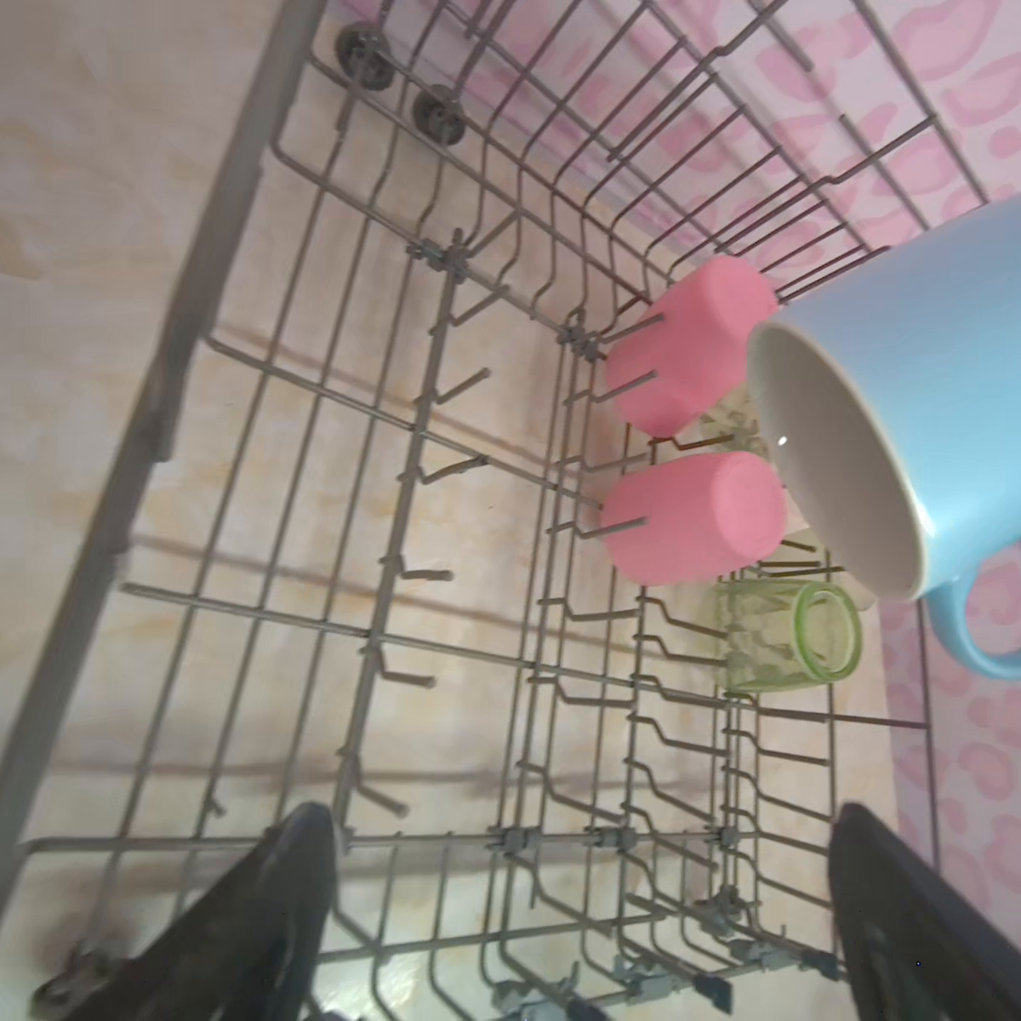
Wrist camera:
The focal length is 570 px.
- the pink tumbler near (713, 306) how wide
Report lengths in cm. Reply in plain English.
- The physical width of the pink tumbler near (713, 306) comes out to 7.0 cm.
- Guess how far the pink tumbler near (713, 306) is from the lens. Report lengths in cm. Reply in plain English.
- The pink tumbler near (713, 306) is at a depth of 32.5 cm.
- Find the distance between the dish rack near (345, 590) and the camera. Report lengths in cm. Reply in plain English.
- Relative to the camera, the dish rack near (345, 590) sits at a depth of 31.2 cm.
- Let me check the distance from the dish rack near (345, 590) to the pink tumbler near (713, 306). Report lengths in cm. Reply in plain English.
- Going straight from the dish rack near (345, 590) to the pink tumbler near (713, 306) covers 25.4 cm.
